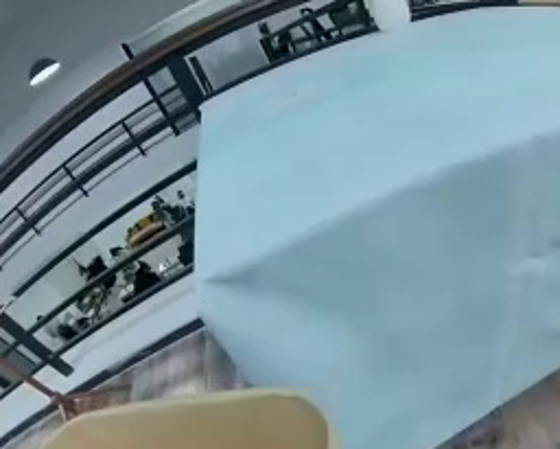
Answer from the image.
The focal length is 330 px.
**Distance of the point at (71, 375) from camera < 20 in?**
no

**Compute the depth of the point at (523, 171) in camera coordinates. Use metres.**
Roughly 0.173 m from the viewpoint.

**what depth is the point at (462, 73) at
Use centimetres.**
Looks like 32.3 cm.

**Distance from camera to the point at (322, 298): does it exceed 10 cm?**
yes

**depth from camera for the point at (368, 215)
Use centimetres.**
16.8 cm from the camera.

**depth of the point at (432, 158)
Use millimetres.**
That's 179 mm.

